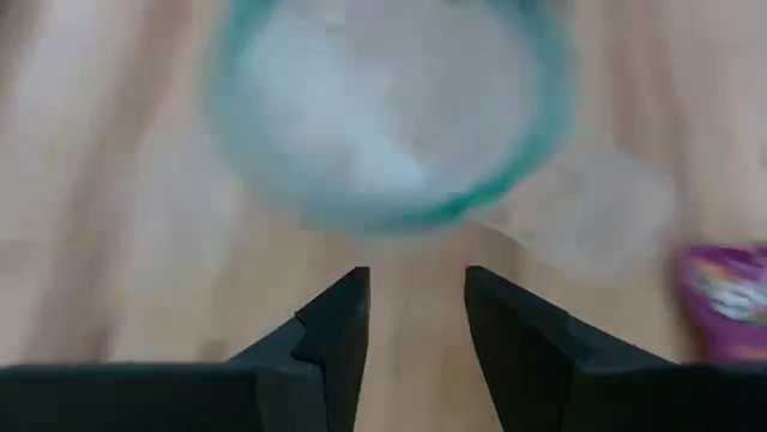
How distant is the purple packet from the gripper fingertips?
0.168 meters
